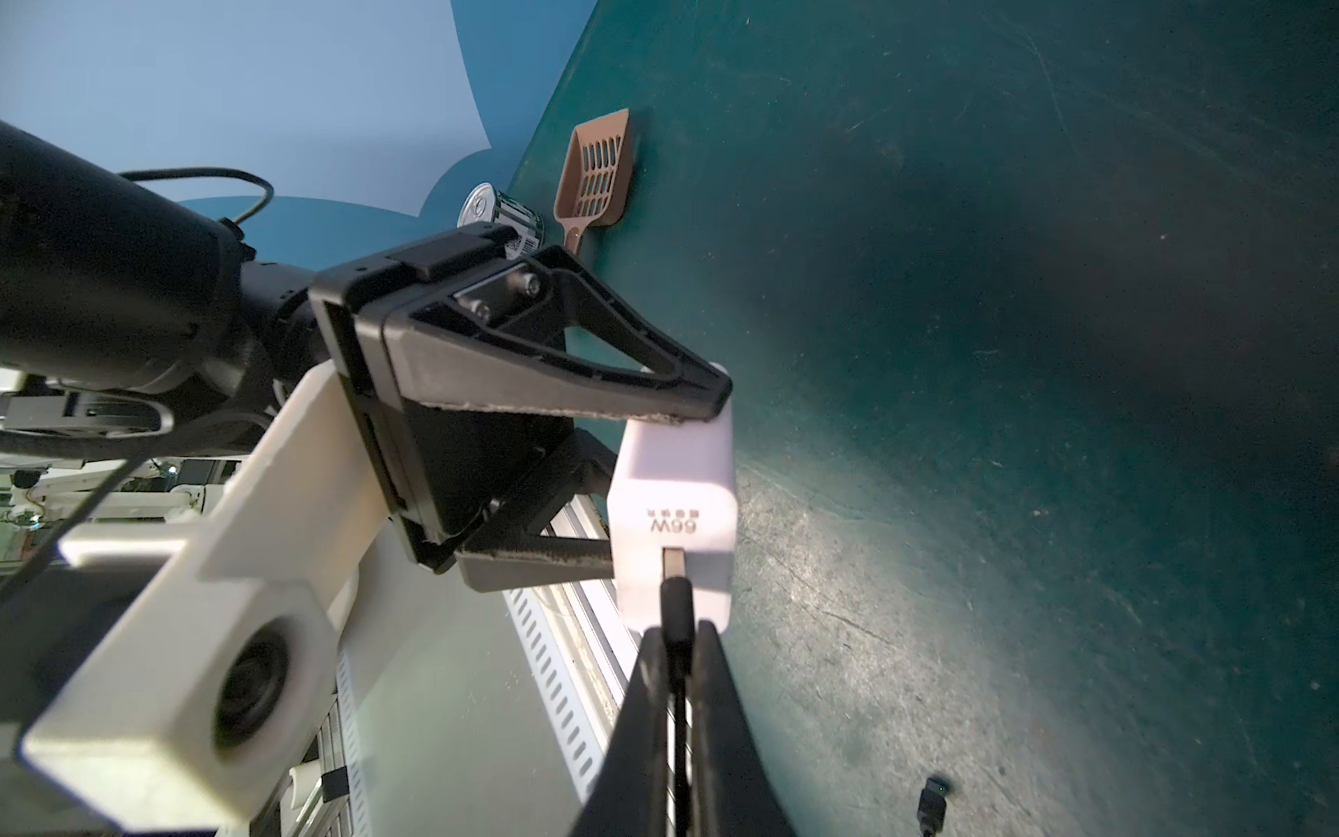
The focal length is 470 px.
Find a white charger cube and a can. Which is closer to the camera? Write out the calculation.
White charger cube: pixel (671, 492), depth ~ 10.1 cm
Can: pixel (490, 204), depth ~ 48.4 cm
Compare the depths: 10.1 < 48.4
Closer: white charger cube
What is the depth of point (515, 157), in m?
0.631
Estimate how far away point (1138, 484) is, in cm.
19.7
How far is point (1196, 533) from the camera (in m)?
0.184
